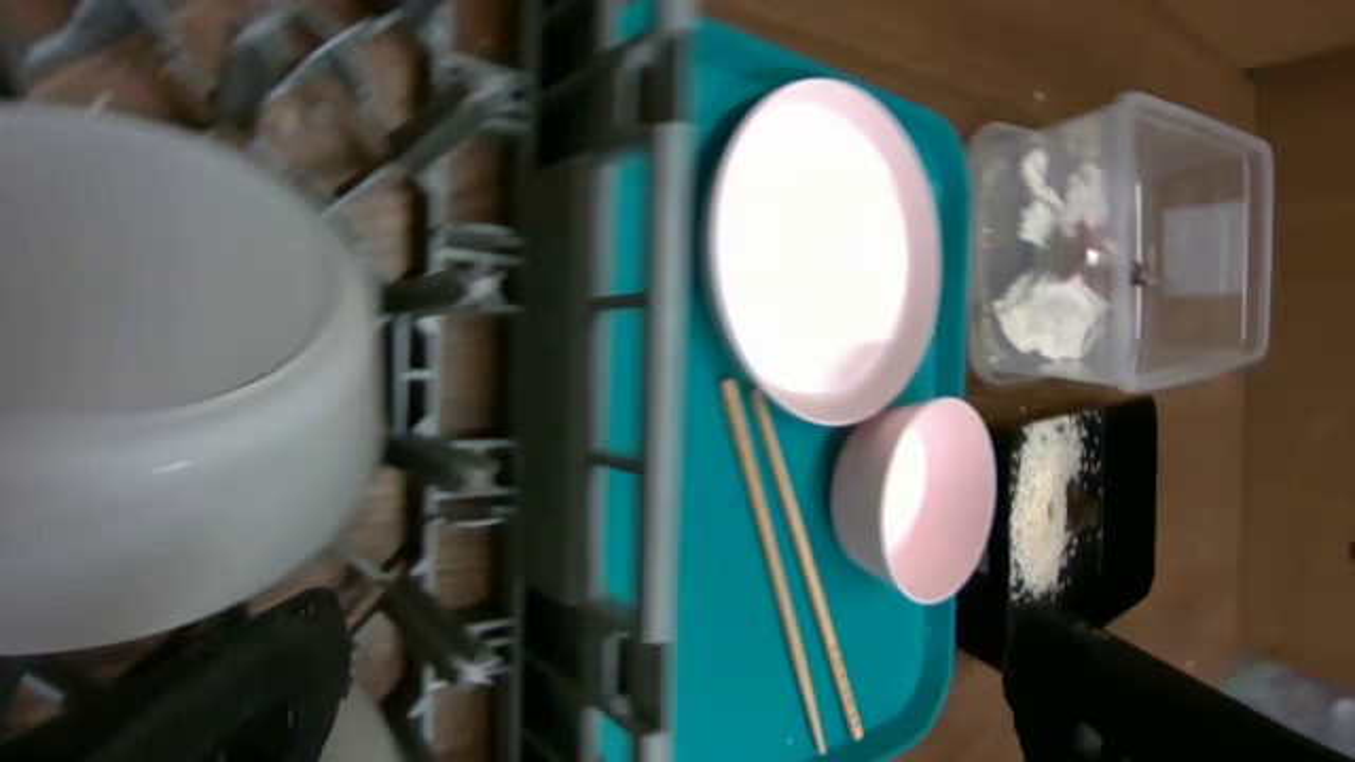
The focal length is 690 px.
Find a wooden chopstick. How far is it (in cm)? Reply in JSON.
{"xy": [735, 413], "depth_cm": 35.6}
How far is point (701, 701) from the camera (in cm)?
35.7
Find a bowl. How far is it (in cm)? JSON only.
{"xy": [915, 473], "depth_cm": 43.7}
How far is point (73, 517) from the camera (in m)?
0.112
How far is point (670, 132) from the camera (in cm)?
20.8
